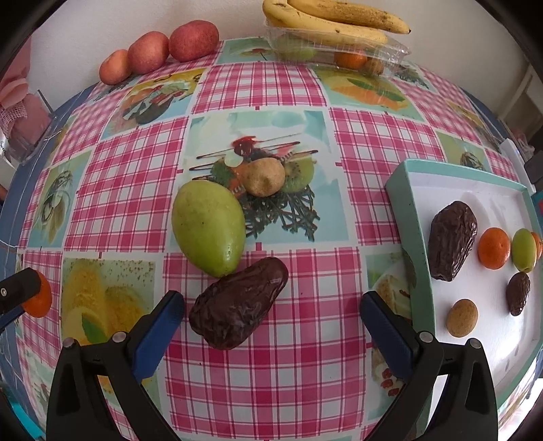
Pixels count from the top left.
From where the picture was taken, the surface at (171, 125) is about 16 cm away.
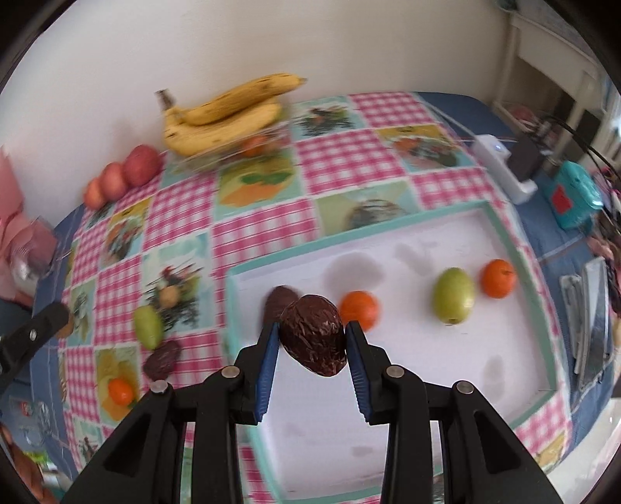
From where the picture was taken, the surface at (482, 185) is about 24 cm away.
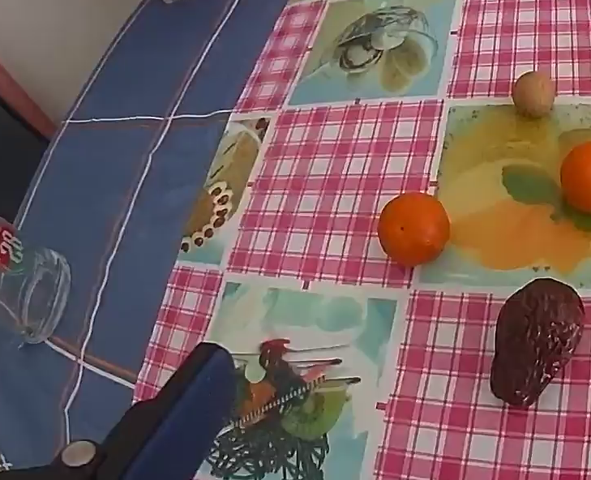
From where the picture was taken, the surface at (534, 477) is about 18 cm away.
